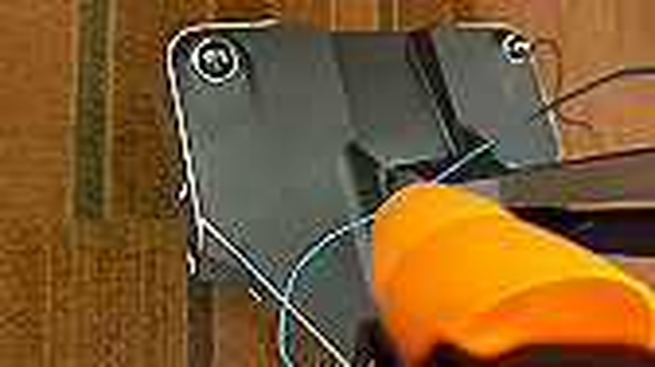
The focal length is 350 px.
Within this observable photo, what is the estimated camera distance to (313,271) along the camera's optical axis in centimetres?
41.4

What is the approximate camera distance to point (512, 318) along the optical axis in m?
0.113

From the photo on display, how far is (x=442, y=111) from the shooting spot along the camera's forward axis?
1.650ft

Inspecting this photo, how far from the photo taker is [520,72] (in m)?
0.613

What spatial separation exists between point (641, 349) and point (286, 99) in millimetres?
387

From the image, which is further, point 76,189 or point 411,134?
point 76,189

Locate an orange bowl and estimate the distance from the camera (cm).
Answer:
(497, 283), 10.3 cm

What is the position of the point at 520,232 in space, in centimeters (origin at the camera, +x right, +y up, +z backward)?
(6.8, -1.7, -12.5)

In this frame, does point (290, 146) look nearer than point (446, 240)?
No

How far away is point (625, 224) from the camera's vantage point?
27.2cm

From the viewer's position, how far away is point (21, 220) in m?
0.583

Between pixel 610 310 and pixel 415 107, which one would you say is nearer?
pixel 610 310

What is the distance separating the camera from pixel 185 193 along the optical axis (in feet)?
1.304

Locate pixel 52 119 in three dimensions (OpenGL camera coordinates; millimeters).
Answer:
(-471, 111, -607)

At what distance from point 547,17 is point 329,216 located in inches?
46.04

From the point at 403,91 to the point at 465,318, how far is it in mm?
428

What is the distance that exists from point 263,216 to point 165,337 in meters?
0.421

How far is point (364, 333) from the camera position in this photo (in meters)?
0.130
